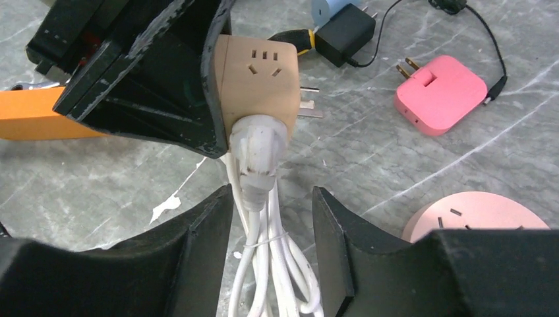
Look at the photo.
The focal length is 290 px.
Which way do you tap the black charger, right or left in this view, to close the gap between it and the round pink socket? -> right
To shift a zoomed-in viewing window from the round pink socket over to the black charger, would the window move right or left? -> left
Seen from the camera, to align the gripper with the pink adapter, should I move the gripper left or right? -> right
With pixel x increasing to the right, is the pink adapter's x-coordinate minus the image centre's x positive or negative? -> positive
